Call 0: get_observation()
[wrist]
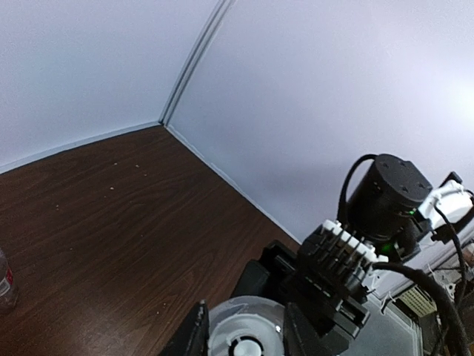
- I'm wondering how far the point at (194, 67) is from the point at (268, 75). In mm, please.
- Around 254 millimeters.
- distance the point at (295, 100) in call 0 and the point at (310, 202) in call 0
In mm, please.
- I get 305 millimeters.
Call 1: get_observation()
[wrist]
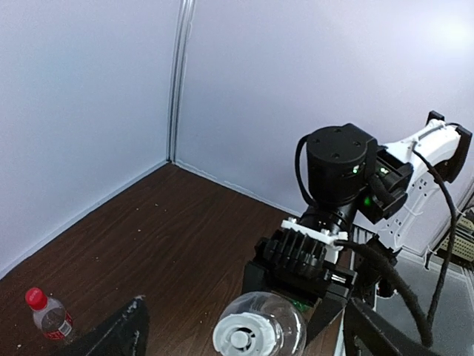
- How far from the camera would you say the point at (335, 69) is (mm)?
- Estimated at 592 millimeters.
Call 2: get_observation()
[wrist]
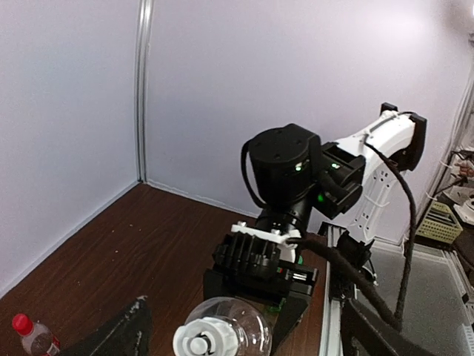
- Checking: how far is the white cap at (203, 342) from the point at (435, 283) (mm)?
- Close to 829 millimeters.
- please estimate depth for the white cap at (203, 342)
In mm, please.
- Roughly 108 millimeters from the viewpoint.
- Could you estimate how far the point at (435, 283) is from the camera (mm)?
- Looks like 592 millimeters.
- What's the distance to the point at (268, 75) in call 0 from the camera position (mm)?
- The camera is 661 millimeters from the point at (268, 75) in call 0.
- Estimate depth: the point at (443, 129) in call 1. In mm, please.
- I'd say 313 millimeters.
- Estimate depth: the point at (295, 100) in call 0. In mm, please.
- It's about 655 millimeters away.
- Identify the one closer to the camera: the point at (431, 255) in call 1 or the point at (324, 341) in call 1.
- The point at (324, 341) in call 1 is in front.
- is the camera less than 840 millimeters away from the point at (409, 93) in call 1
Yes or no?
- Yes.
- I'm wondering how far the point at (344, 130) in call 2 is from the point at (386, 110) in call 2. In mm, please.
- Around 287 millimeters.
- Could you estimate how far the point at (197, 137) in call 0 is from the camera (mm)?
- The point at (197, 137) in call 0 sits about 828 millimeters away.
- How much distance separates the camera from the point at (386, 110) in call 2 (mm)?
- About 377 millimeters from the camera.
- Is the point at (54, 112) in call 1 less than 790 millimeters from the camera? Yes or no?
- Yes.
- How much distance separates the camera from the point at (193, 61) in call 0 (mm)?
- Roughly 724 millimeters.
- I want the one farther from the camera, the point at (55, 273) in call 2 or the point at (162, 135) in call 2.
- It's the point at (162, 135) in call 2.
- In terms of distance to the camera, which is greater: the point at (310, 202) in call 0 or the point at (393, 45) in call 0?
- That's the point at (310, 202) in call 0.
